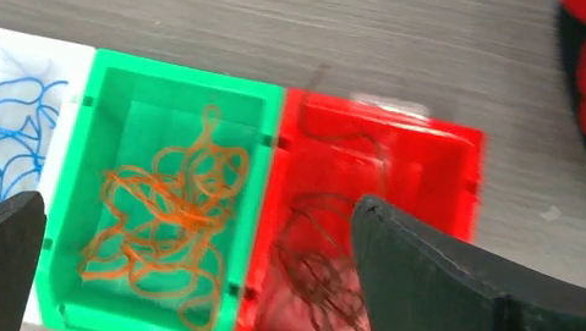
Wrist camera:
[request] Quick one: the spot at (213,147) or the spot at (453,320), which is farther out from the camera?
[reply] the spot at (213,147)
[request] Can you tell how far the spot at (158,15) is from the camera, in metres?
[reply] ~0.404 meters
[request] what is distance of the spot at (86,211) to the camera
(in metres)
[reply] ~0.337 meters
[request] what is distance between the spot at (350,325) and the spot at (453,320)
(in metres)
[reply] ~0.292 meters
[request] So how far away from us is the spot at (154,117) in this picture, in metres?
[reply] ~0.388 meters
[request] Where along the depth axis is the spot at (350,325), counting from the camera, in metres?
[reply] ~0.377 meters
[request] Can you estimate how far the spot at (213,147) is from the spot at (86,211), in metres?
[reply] ~0.104 meters
